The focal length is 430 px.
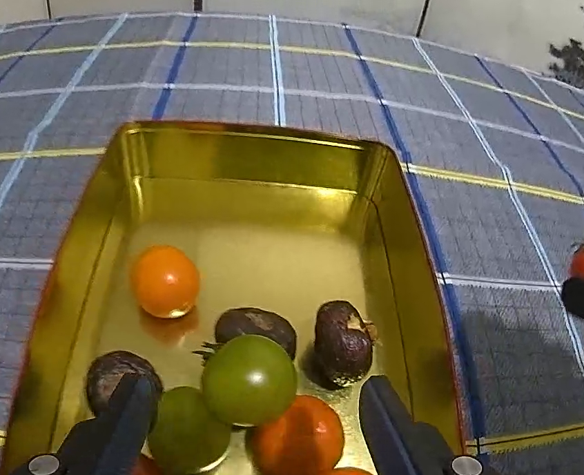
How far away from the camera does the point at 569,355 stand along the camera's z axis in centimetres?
23.6

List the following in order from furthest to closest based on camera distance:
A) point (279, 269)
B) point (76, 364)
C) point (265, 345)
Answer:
point (279, 269)
point (76, 364)
point (265, 345)

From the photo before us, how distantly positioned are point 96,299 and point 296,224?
0.131 metres

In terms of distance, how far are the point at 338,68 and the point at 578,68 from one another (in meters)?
0.777

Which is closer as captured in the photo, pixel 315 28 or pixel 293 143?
pixel 293 143

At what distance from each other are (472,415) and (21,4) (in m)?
1.312

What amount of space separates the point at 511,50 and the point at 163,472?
1048 millimetres

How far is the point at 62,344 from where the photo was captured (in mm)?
175

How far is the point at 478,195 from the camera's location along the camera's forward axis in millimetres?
329

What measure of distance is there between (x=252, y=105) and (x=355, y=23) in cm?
63.9

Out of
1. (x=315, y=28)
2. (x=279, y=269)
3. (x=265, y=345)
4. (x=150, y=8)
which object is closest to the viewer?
(x=265, y=345)

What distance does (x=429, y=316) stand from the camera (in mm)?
194

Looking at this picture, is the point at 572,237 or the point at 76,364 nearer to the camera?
the point at 76,364

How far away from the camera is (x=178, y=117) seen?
0.340 m

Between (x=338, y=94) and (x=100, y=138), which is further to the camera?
(x=338, y=94)

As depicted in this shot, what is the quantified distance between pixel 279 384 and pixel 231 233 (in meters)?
0.126

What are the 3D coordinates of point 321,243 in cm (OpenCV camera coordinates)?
(1.8, 0.4, 26.4)

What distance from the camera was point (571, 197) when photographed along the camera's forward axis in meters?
0.362

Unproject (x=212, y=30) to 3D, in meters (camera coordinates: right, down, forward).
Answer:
(-0.094, -0.262, 0.482)

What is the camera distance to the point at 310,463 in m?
0.152

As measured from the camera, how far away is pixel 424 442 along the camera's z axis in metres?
0.084

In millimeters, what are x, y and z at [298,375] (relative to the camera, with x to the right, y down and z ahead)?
(4, 69, 204)

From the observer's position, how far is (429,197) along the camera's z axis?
314mm
